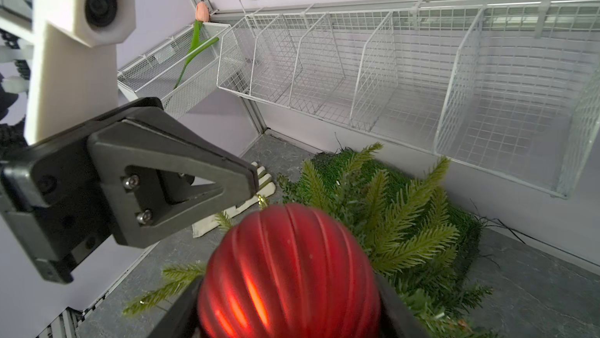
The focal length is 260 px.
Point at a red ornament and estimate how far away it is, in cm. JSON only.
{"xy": [288, 302], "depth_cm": 6.4}
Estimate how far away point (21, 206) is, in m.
0.112
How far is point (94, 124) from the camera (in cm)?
13.2
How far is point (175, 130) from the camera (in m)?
0.141
